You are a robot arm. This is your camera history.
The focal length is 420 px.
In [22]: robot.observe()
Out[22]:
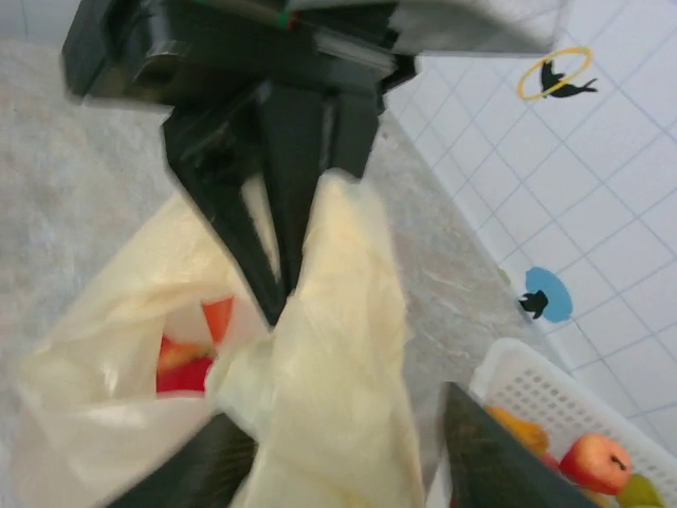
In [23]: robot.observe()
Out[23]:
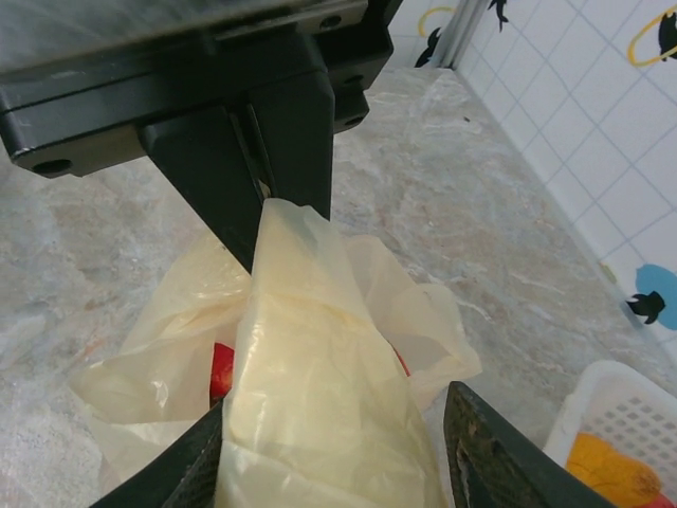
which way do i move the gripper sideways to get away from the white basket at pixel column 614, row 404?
left
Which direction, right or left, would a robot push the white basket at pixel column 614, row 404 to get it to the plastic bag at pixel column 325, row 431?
left
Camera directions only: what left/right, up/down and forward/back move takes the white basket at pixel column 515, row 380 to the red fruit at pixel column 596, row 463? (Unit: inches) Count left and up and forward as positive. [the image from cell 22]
[-2.1, -2.4, -1.9]
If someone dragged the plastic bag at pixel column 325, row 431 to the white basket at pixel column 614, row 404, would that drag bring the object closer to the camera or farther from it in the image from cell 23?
farther
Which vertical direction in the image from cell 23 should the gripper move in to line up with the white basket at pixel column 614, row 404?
down
